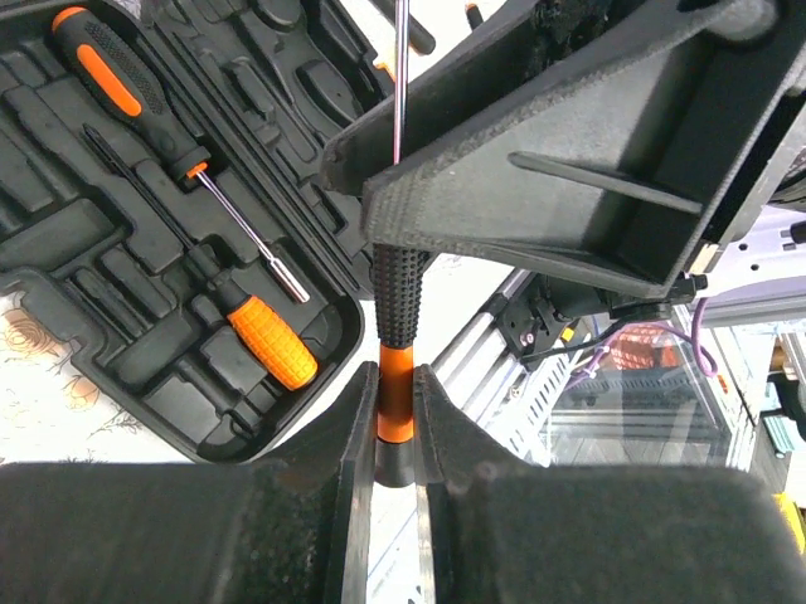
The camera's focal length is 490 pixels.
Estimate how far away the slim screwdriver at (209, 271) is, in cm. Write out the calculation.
Real span ≈ 18.1 cm
Edges: (86, 134), (309, 382)
Apparent span = √((309 - 86)² + (382 - 134)²) = 334 px
Distance from the camera = focal length · real span / apparent span = 490 · 18.1 / 334 = 26.6 cm
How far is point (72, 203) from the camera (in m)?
0.251
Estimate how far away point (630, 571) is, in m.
0.029
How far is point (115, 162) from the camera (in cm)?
25.6
